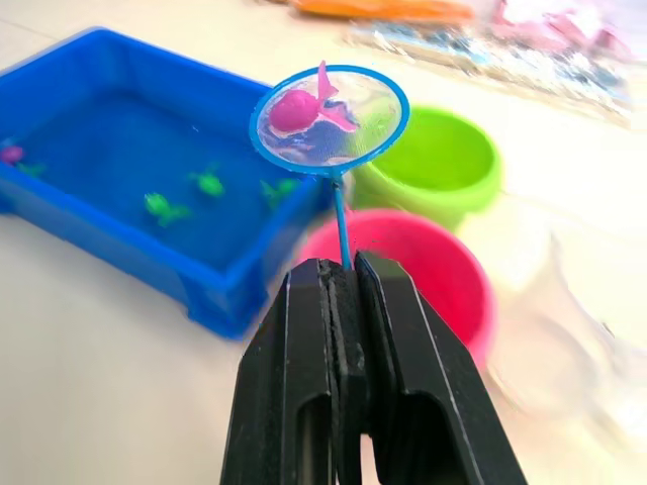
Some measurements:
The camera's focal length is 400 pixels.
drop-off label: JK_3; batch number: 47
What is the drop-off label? The drop-off label is JK_3.
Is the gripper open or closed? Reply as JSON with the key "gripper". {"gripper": "closed"}
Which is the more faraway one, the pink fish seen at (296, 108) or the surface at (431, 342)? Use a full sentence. As for the pink fish seen at (296, 108) and the surface at (431, 342), the farther away is the pink fish seen at (296, 108).
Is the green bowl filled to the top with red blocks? No, there are no red blocks in the green bowl.
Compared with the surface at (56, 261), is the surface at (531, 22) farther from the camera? yes
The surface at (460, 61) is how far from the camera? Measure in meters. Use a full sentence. The depth of the surface at (460, 61) is 0.538 m.
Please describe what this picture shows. A black gripper holds a small blue net with a pink toy fish in it, near a blue tray with more small toys, a pink bowl and a green bowl on a pale surface.
